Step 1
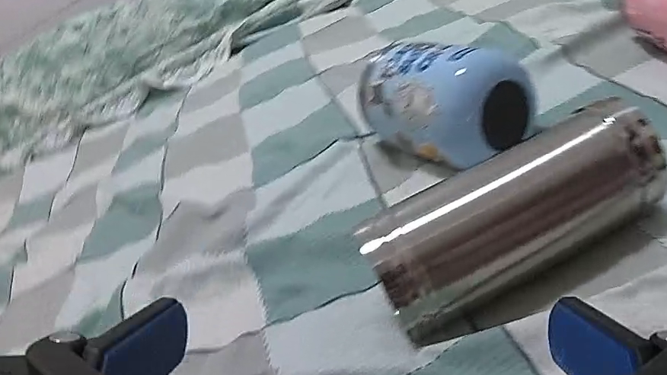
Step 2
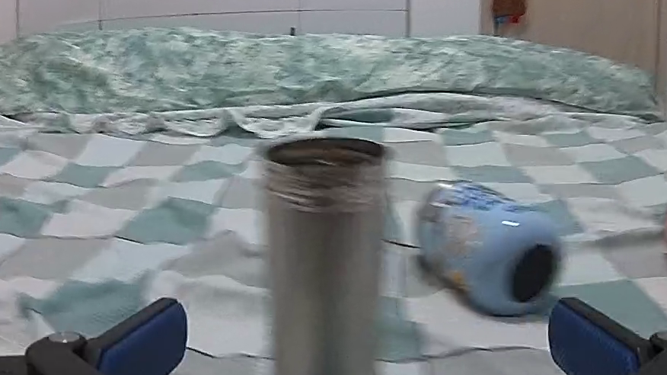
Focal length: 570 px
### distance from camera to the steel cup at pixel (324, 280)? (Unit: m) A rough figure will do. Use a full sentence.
The distance between the camera and the steel cup at pixel (324, 280) comes out to 0.26 m.

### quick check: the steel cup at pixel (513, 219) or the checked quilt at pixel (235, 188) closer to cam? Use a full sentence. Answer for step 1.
Between the steel cup at pixel (513, 219) and the checked quilt at pixel (235, 188), the lens is nearest to the steel cup.

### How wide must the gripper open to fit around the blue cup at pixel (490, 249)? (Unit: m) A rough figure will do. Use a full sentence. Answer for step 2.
In reality, the blue cup at pixel (490, 249) is 0.08 m wide.

